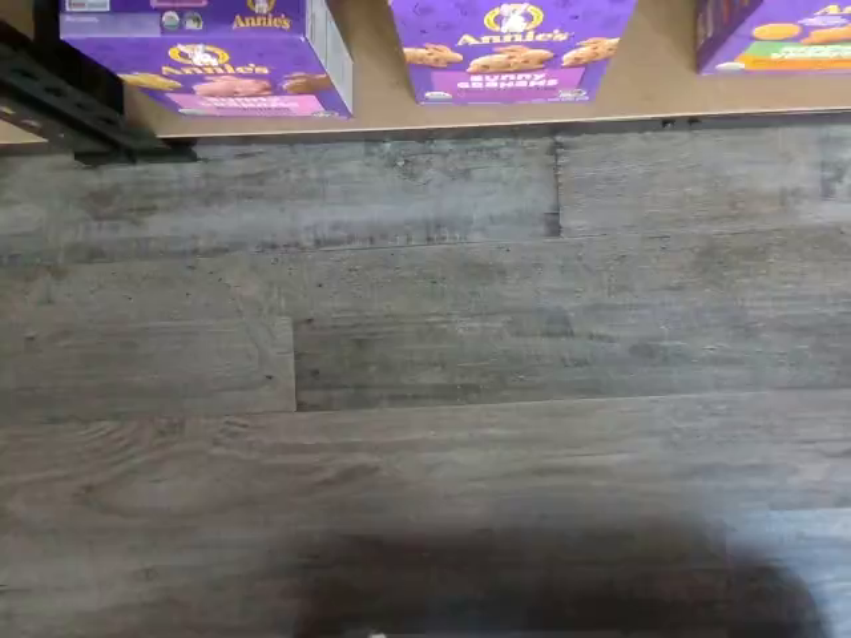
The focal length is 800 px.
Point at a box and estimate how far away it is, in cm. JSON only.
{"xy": [201, 60], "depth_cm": 48.1}
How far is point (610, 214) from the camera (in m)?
0.700
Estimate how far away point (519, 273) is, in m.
0.702
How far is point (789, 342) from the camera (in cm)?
68.9
